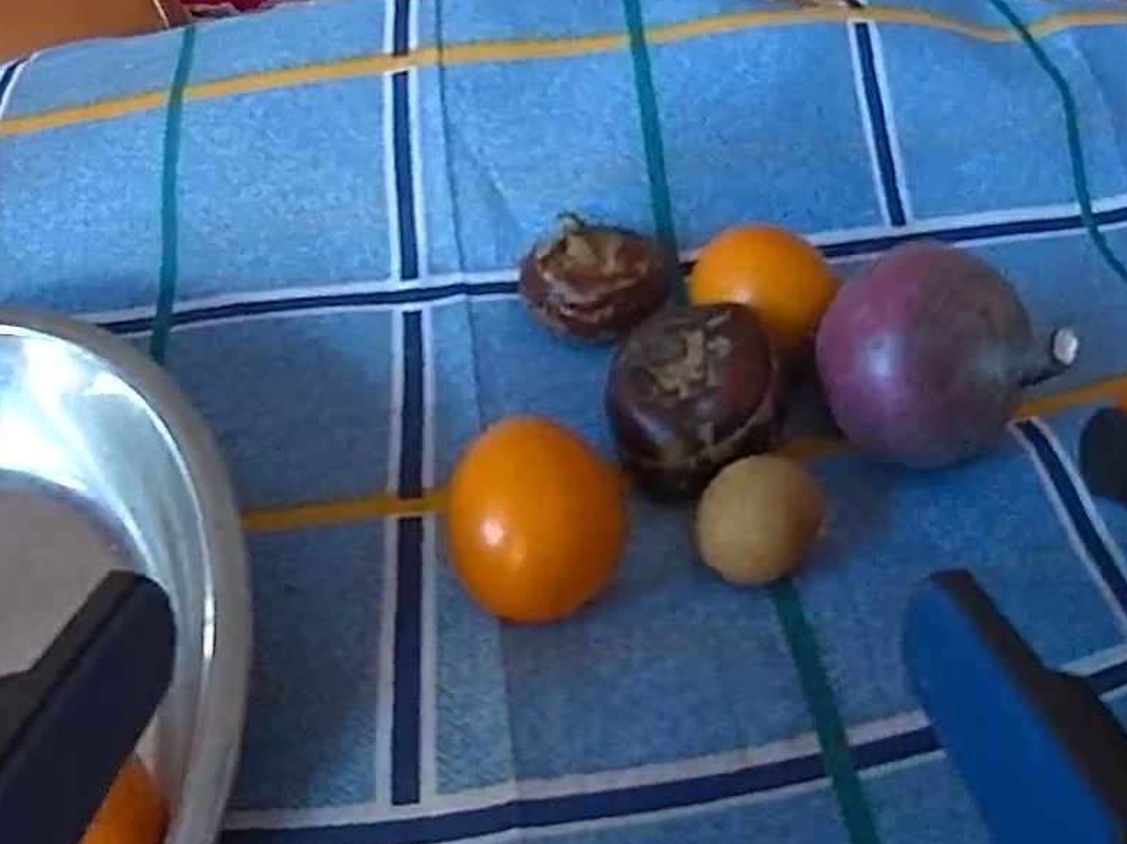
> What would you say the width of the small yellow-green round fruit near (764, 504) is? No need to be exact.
about 3 cm
